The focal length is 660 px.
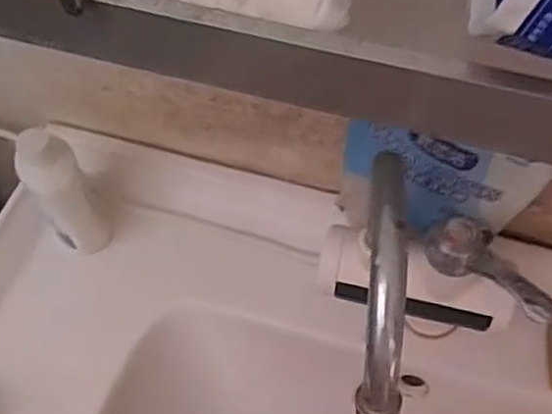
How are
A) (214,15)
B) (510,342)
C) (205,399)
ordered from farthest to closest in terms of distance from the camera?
1. (205,399)
2. (510,342)
3. (214,15)

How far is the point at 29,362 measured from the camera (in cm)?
57.9

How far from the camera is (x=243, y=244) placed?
626 millimetres

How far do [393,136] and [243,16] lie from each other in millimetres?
219

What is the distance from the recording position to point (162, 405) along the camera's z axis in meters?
0.591

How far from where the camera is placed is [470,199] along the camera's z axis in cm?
47.5

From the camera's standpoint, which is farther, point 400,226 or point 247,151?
point 247,151

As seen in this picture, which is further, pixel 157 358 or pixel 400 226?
pixel 157 358

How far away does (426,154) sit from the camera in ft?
1.537

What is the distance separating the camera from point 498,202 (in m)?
0.468

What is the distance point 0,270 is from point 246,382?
0.251 m

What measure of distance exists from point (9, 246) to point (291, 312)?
272 millimetres

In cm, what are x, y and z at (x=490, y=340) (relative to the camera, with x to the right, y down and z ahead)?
(18.3, 11.4, 54.7)

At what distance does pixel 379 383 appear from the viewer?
31.2 cm

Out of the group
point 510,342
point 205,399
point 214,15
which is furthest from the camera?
point 205,399

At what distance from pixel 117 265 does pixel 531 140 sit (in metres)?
0.401

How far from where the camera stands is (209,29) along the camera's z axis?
294 mm

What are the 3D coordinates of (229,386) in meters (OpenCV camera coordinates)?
(-0.043, 0.170, 0.619)

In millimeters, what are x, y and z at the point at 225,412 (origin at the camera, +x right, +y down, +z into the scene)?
(-48, 195, 616)

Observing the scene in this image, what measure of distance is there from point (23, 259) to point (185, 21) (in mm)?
403

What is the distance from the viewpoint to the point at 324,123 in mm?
537

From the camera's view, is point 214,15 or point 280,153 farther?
point 280,153
